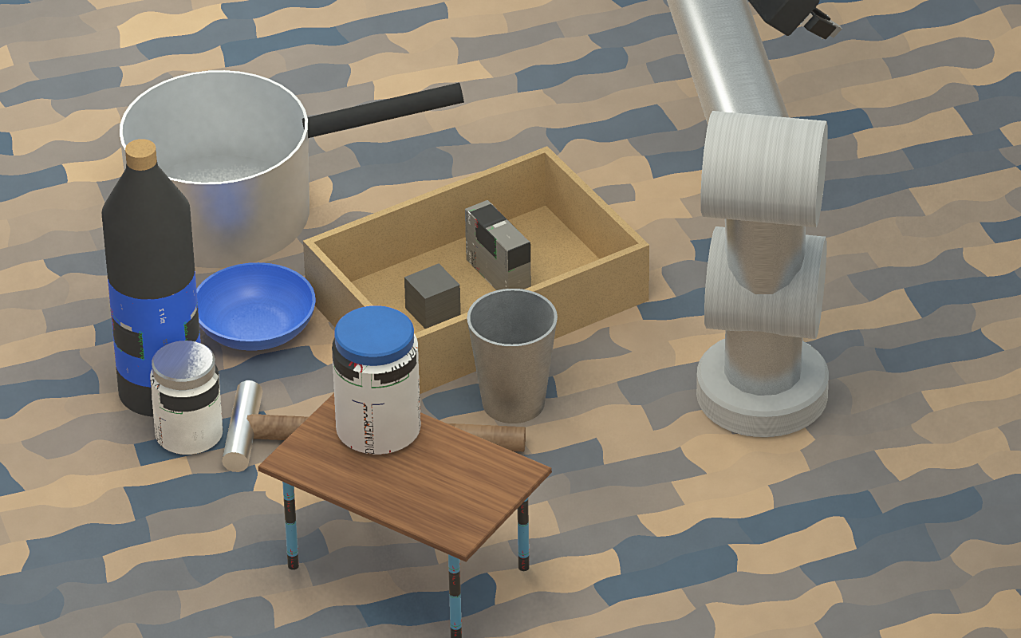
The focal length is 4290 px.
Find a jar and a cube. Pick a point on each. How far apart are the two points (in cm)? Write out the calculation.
Jar: pixel (376, 380), depth ≈ 405.3 cm
Cube: pixel (432, 296), depth ≈ 444.1 cm
Gap across the image ≈ 9.4 cm
Depth gap = 444.1 − 405.3 = 38.8 cm
Total distance = √(gap across the image² + depth gap²) = √(9.4² + 38.8²) = 39.9 cm
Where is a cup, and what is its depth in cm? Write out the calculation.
Pixel: (512, 352)
Edge pixels: (512, 289), (512, 423)
Size in pixels = 423 − 289 = 134 px
Physical size ≈ 13.6 cm
Depth = focal length × physical size / size in pixels = 4290 × 13.6 / 134 = 435.4 cm
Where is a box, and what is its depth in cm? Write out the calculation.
Pixel: (497, 248)
Edge pixels: (497, 209), (499, 289)
Size in pixels = √((499 − 497)² + (289 − 209)²) = 80 px
Physical size ≈ 8.4 cm
Depth = focal length × physical size / size in pixels = 4290 × 8.4 / 80 = 450.4 cm
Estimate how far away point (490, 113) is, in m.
4.75
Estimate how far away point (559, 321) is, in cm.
444.3
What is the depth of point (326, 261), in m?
4.44
